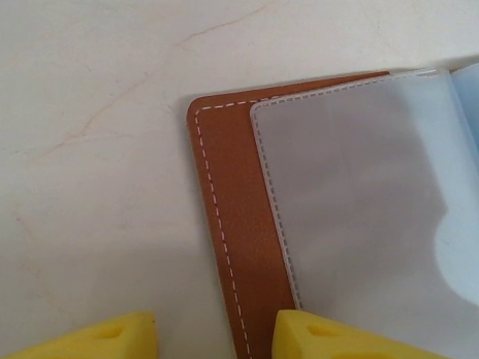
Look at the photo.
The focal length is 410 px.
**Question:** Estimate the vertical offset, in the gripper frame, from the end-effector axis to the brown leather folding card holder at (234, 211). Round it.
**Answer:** Shift 2 cm up.

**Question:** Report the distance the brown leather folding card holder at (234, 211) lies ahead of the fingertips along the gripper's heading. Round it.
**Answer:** 2 cm along the approach axis.

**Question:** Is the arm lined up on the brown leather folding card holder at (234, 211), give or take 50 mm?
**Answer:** Yes

